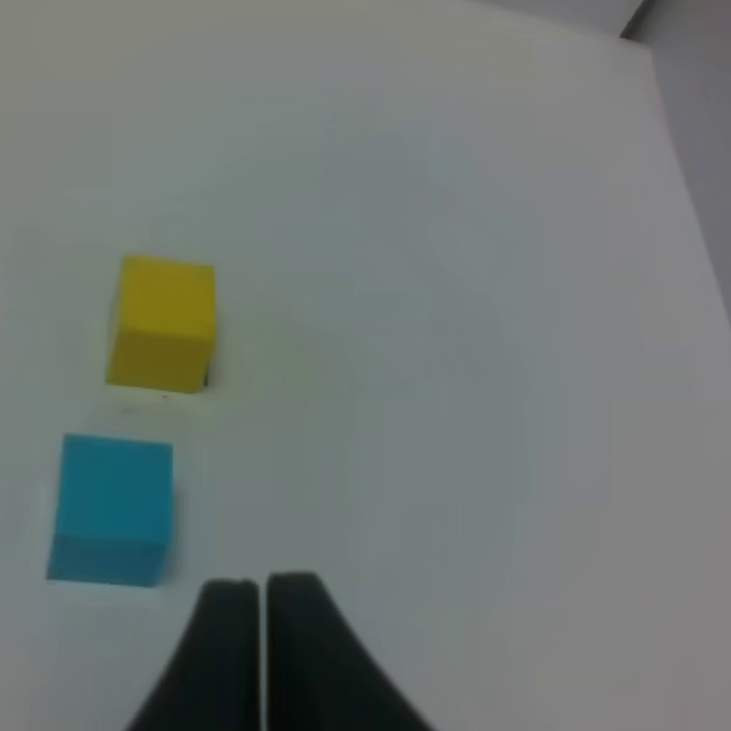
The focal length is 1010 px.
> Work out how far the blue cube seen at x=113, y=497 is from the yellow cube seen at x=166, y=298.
Approx. 9.5 centimeters
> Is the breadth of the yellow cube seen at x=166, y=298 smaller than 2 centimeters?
No
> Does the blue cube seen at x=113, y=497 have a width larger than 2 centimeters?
Yes
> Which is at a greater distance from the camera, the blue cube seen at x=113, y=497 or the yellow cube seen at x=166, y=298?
The yellow cube
